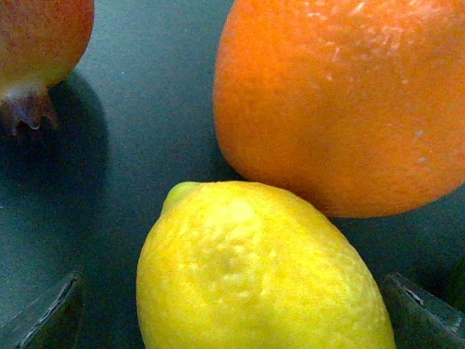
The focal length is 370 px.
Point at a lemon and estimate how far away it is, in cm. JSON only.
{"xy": [264, 321], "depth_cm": 7.1}
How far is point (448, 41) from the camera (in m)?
0.071
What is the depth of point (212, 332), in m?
0.073
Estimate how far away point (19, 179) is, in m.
0.128
